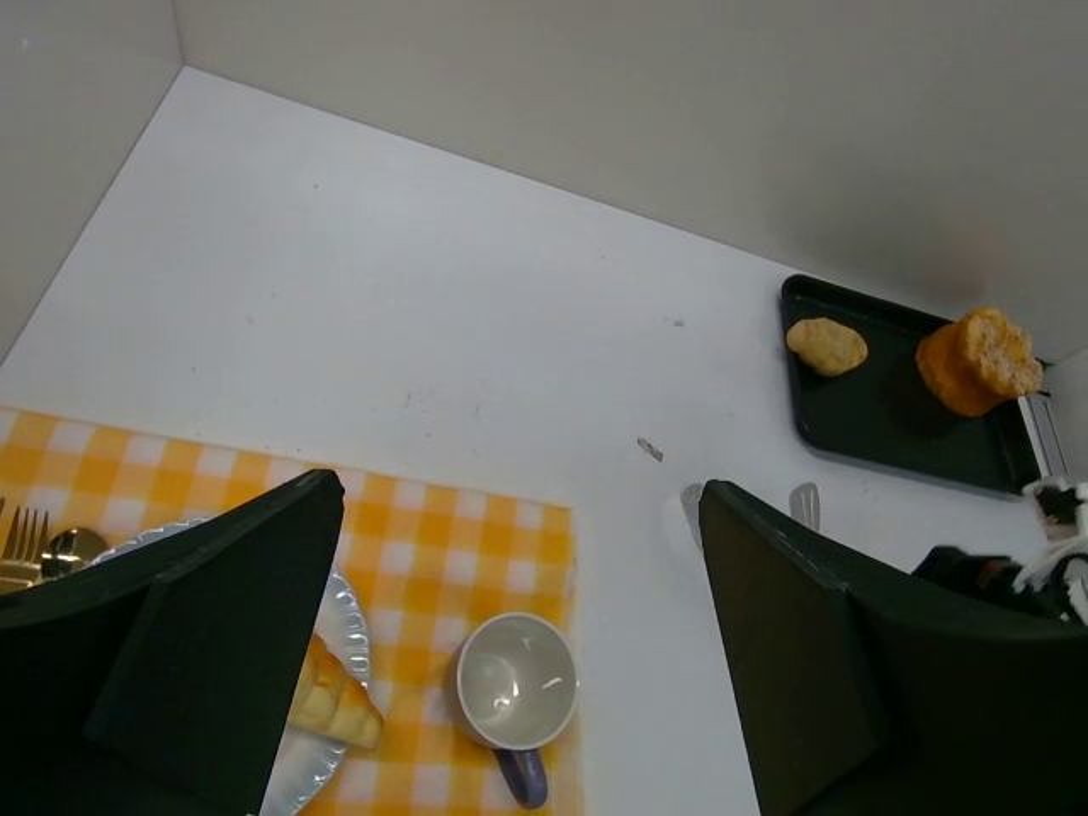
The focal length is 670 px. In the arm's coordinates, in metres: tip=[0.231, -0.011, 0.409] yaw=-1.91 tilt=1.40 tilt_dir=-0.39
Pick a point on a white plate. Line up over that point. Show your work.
White plate: pixel (308, 757)
Where the gripper would land: (363, 685)
Offset right in the image ≈ -0.029 m
Offset up in the image ≈ -0.044 m
Image right, in the arm's axes = (cos(yaw), sin(yaw)) = (cos(-1.91), sin(-1.91)) = (-0.333, -0.943)
Image up, in the arm's axes = (-sin(yaw), cos(yaw)) = (0.943, -0.333)
Move = offset right × image right + offset up × image up = -0.029 × (-0.333, -0.943) + (-0.044) × (0.943, -0.333) = (-0.032, 0.042) m
New position = tip + move = (0.231, -0.011) + (-0.032, 0.042) = (0.199, 0.031) m
Distance to move = √((-0.032)² + 0.042²) = 0.053 m
Already lined up (within 0.02 m)? 0.053 ≥ 0.02, so no
